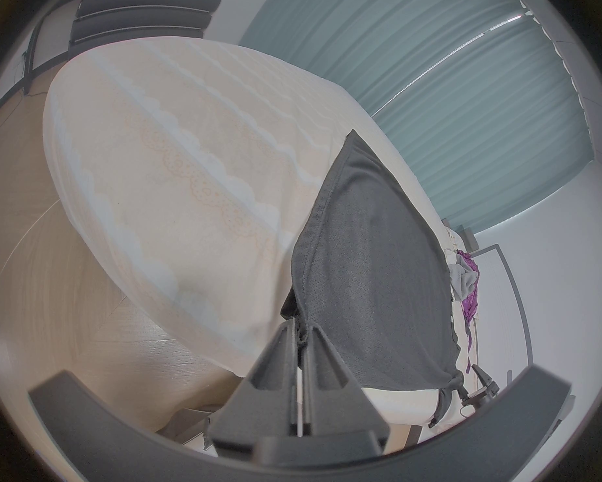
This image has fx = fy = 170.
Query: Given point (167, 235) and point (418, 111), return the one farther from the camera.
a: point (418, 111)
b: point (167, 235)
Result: a
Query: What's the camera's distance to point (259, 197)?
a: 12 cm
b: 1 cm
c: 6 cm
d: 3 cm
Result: a
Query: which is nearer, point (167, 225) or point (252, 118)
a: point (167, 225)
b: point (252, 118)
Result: a
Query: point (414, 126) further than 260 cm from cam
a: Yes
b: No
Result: b
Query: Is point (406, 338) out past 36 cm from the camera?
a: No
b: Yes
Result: a
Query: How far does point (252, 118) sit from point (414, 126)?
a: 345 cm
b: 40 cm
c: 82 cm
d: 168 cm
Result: d
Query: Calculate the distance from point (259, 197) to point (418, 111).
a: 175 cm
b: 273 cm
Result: a
